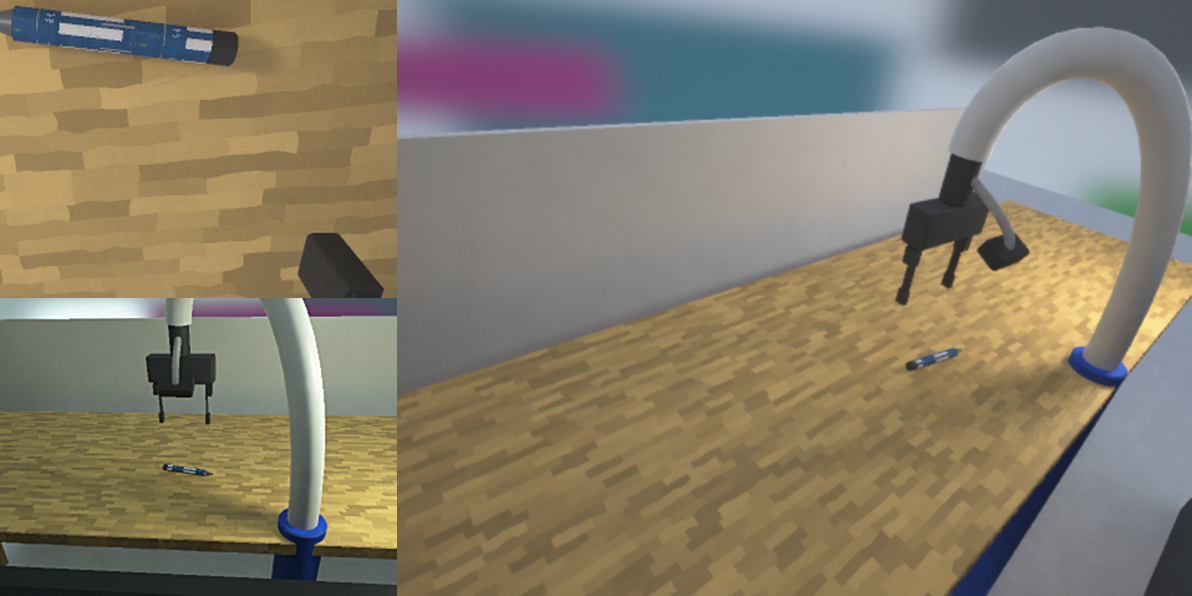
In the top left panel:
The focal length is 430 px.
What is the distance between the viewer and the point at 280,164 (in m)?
0.263

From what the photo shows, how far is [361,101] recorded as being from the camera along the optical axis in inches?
9.99

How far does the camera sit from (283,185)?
0.885 ft

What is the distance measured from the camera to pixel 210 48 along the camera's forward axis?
0.210 metres
